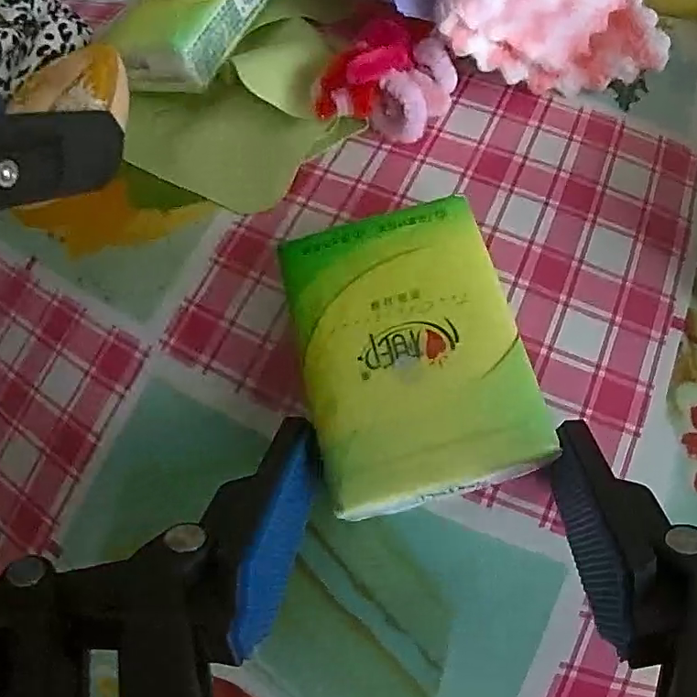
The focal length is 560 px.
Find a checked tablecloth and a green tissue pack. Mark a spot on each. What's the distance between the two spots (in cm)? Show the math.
Checked tablecloth: pixel (584, 206), depth: about 15.4 cm
Green tissue pack: pixel (410, 353), depth: about 11.1 cm
Offset across the image: about 5.9 cm
Depth offset = 15.4 - 11.1 = 4.3 cm
Total distance = sqrt(offset across the image^2 + depth offset^2) = sqrt(5.9^2 + 4.3^2) = 7.3 cm
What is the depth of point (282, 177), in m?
0.157
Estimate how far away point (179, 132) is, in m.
0.165
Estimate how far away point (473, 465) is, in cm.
10.2
